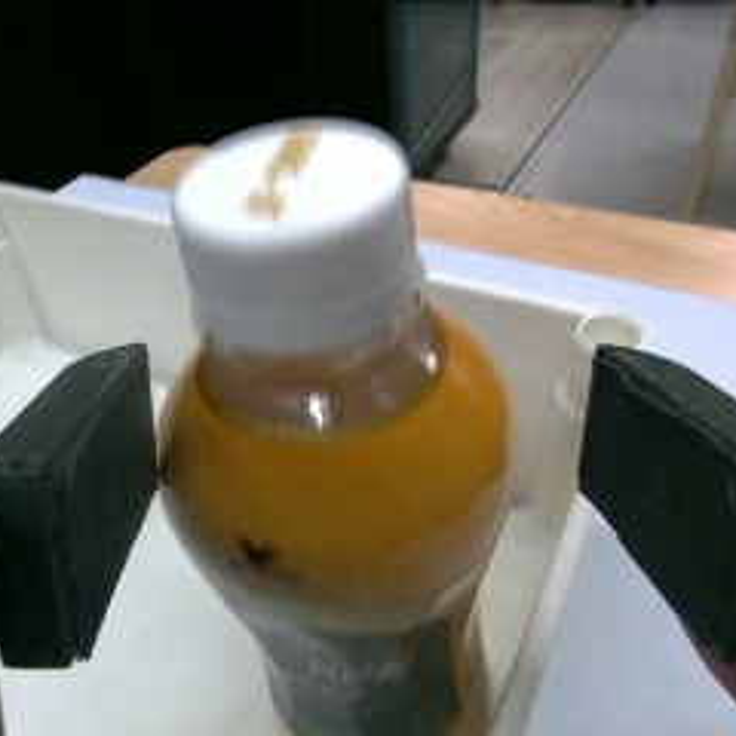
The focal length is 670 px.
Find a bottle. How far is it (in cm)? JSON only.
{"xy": [335, 443], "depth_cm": 7.9}
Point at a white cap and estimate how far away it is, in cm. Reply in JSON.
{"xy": [292, 203], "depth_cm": 6.9}
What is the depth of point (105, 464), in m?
0.077
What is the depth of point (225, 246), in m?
0.068
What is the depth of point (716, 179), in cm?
164.2
